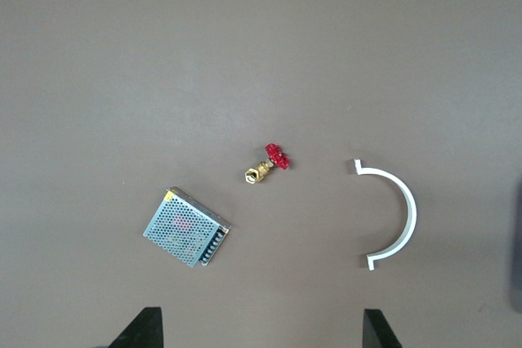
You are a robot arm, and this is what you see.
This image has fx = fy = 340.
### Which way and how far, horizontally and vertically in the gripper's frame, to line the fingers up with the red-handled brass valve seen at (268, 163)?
Left by 1.7 cm, up by 8.6 cm

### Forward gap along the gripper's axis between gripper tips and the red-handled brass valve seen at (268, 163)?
43.5 cm

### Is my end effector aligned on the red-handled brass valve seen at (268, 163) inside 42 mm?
Nope

